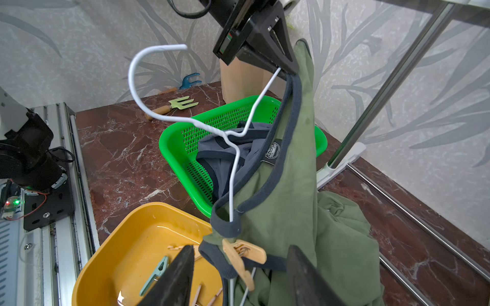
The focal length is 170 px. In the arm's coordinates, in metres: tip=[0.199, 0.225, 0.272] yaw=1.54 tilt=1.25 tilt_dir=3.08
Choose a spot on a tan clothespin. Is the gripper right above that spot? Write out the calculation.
Tan clothespin: pixel (243, 254)
Spot straight below the gripper: below the picture
Gap right in the picture ≈ 0.013 m
Gap up in the picture ≈ 0.026 m
Picture right, in the arm's axes = (cos(yaw), sin(yaw)) = (cos(1.54), sin(1.54)) = (0.031, 1.000)
Picture up, in the arm's axes = (-sin(yaw), cos(yaw)) = (-1.000, 0.031)
Move = gap right · picture right + gap up · picture up = 0.013 · (0.031, 1.000) + 0.026 · (-1.000, 0.031) = (-0.026, 0.014) m
Target = tip + move = (0.199, 0.225) + (-0.026, 0.014) = (0.173, 0.239) m
Distance to move = √((-0.026)² + 0.014²) = 0.030 m
Lined up (within 0.02 m)? 0.030 ≥ 0.02, so no
